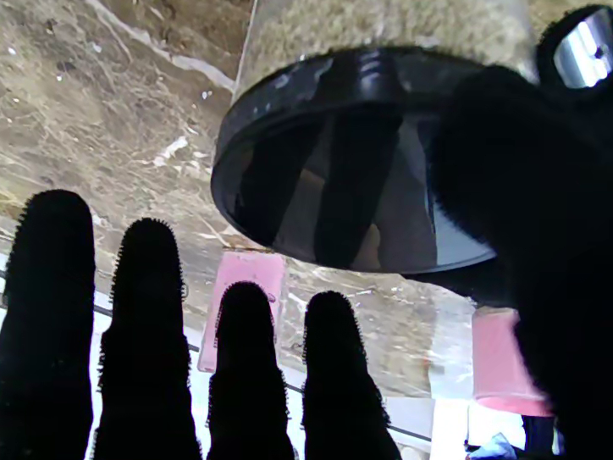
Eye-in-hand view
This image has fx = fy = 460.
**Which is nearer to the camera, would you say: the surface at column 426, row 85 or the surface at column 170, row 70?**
surface at column 426, row 85

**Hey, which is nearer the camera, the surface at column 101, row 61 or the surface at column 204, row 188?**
surface at column 101, row 61

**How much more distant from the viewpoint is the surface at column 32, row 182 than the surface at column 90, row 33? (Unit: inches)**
5.1

